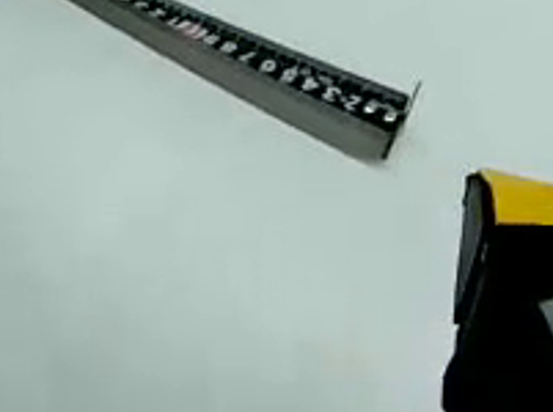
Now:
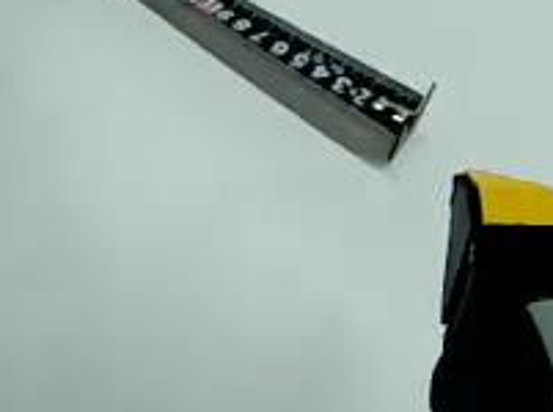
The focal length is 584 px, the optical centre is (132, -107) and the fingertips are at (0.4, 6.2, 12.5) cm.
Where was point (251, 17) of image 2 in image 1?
[236, 39]
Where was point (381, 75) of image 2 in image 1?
[368, 81]
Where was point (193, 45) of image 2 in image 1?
[176, 66]
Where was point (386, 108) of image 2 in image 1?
[377, 110]
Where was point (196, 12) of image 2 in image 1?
[180, 38]
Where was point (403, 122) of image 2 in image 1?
[394, 121]
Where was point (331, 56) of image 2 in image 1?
[318, 68]
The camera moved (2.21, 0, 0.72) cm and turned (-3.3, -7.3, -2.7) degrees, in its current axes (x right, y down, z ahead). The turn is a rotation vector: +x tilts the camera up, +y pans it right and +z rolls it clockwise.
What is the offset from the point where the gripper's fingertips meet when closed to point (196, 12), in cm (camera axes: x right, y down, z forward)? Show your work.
In image 1: (180, 38)
Lens distortion: small
Without the rotation = (180, 38) rotated by (3.3, 7.3, 2.7) degrees = (249, 9)
Parallax in x = 249 - 196 = 53 px
Pixels from centre = 249 - 132 = 117 px
Depth = (focal length * move right - pixels from centre * move ahead) / parallax = (584 * 2.21 - 117 * 0.72) / 53 = (1290.64 - 84.24) / 53 = 1206.4 / 53 = 22.8 cm
Right of the camera = (x - centre x) * depth / focal length = (196 - 132) * 22.8 / 584 = 2.5 cm
Down from the camera = (y - centre y) * depth / focal length = (12 - (-107)) * 22.8 / 584 = 4.6 cm
From the fingertips = (right, down, depth) - fingertips = (2.5, 4.6, 22.8) - (0.4, 6.2, 12.5) = (2.1, -1.6, 10.3) cm
If I closed now, would that point be between the fingertips? no
